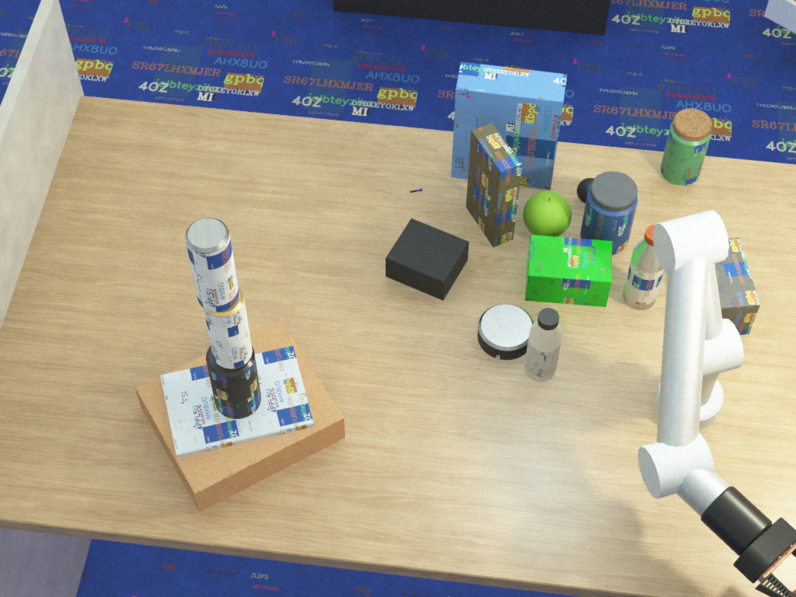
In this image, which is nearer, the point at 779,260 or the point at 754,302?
the point at 754,302

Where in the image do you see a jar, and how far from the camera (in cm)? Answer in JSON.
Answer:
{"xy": [610, 209], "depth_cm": 210.9}

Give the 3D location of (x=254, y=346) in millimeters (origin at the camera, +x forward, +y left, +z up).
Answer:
(2041, 211, -70)

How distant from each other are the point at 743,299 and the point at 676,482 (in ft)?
1.22

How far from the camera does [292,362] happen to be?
2.01m

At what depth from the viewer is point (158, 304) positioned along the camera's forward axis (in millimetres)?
2153

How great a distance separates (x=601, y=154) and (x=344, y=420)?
663 mm

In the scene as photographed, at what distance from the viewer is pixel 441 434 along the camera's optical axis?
6.639 feet

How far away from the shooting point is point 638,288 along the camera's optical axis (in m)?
2.10

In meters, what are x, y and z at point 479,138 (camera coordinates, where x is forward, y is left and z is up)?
(2.098, -0.123, 0.242)

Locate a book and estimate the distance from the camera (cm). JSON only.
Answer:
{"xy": [222, 431], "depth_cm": 194.8}

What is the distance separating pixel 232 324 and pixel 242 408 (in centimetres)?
19.9

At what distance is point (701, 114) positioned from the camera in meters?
2.21

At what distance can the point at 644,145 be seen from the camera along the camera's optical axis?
10.986 ft

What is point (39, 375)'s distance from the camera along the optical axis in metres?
2.08

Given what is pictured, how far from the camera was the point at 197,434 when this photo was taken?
1945 millimetres

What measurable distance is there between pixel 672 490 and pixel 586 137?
1666 millimetres

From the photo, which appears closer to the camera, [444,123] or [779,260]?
[779,260]

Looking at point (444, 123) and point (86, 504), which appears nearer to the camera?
point (86, 504)
